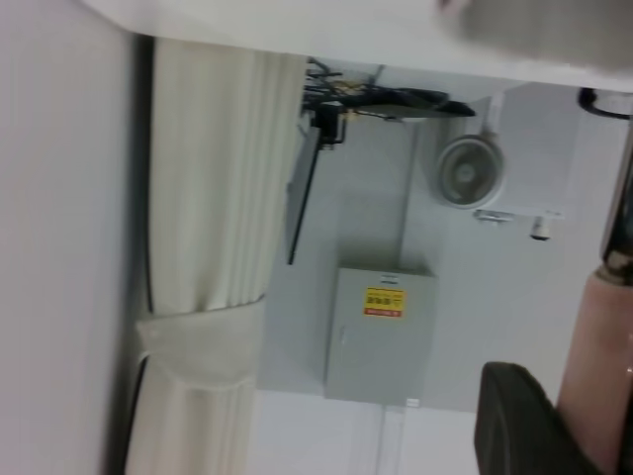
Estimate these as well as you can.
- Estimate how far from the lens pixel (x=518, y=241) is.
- 2.89 m.
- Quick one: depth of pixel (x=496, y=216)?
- 2.85 m.
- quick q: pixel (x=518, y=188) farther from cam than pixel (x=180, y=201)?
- Yes.
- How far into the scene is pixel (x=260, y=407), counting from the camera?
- 3.08 m.
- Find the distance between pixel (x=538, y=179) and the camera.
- 2.69 m.
